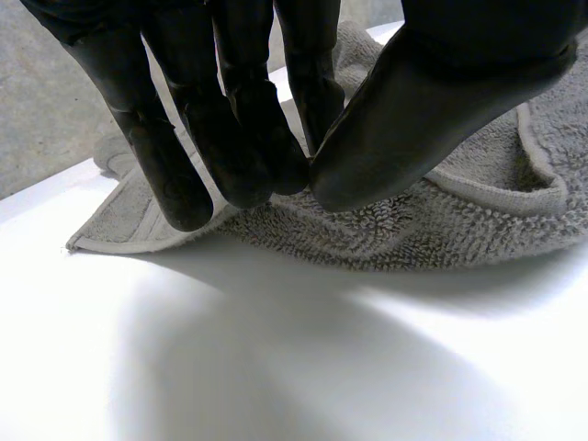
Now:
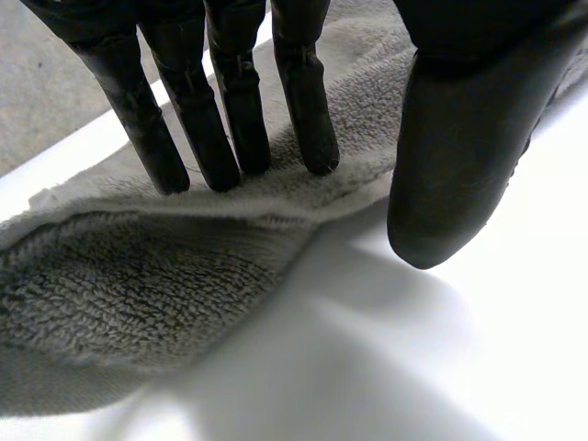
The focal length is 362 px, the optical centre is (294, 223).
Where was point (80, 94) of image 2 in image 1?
[21, 157]
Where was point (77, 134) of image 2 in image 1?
[10, 200]
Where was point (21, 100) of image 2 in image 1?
out of view
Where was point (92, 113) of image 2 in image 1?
[33, 177]
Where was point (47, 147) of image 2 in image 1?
out of view
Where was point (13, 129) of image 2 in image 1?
out of view
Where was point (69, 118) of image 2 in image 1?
[4, 182]
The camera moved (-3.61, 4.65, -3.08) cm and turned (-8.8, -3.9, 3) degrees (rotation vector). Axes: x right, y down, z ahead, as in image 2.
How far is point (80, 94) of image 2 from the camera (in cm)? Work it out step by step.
Match in image 1: (21, 157)
Lens distortion: small
With the camera's turn undone = (21, 157) rotated by (8.8, 3.9, -3) degrees = (44, 116)
Disparity in x = 44 - 80 = -36 px
Pixels from centre = 44 - 294 = -250 px
Depth = (focal length * move right - pixels from centre * move ahead) / disparity = (362 * (-3.61) - (-250) * (-3.08)) / (-36) = (-1306.82 - 770) / (-36) = -2076.82 / (-36) = 57.7 cm
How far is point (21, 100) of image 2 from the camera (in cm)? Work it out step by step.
Match in image 1: out of view, so can't triangulate
Estimated depth ≈ 53.1 cm
